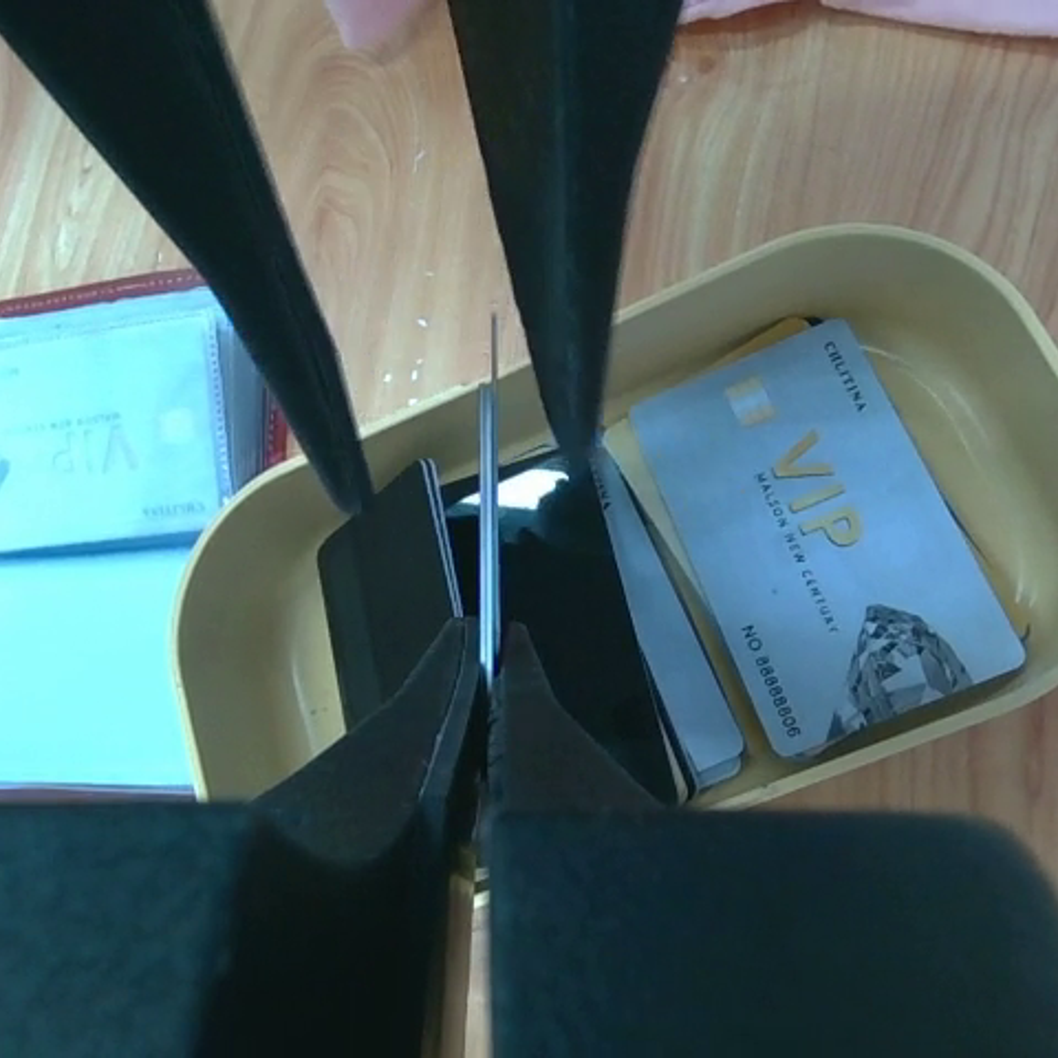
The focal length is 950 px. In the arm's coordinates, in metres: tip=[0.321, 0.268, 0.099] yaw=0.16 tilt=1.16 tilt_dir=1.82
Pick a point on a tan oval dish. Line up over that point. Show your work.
Tan oval dish: at (1003, 419)
Where the gripper would land: (569, 701)
Gap right in the image ≈ 0.099 m
Gap up in the image ≈ 0.056 m
Image right, in the arm's axes = (cos(yaw), sin(yaw)) = (cos(0.16), sin(0.16)) = (0.987, 0.159)
Image up, in the arm's axes = (-sin(yaw), cos(yaw)) = (-0.159, 0.987)
Move = gap right × image right + gap up × image up = 0.099 × (0.987, 0.159) + 0.056 × (-0.159, 0.987) = (0.089, 0.071) m
Target = tip + move = (0.321, 0.268) + (0.089, 0.071) = (0.410, 0.339) m
Distance to move = √(0.089² + 0.071²) = 0.114 m
Lined up already (within 0.02 m)? 0.114 ≥ 0.02, so no
